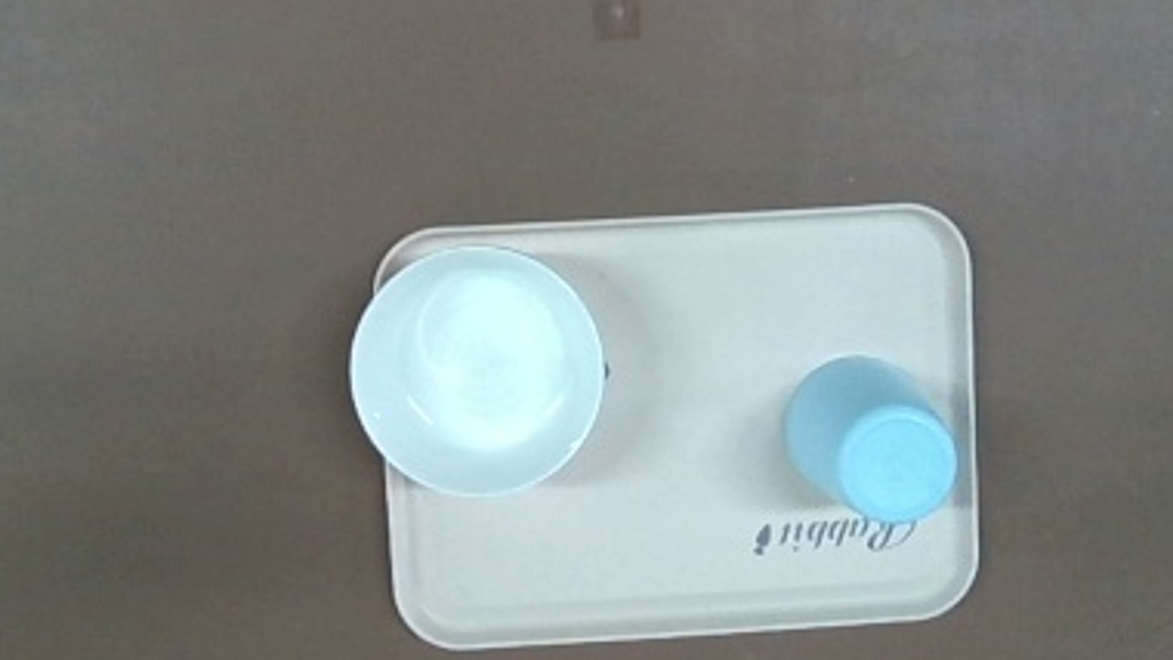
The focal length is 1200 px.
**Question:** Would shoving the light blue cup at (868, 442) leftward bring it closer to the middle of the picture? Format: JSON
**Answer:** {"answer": "yes"}

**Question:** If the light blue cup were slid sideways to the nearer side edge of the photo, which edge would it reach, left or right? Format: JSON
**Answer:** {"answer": "right"}

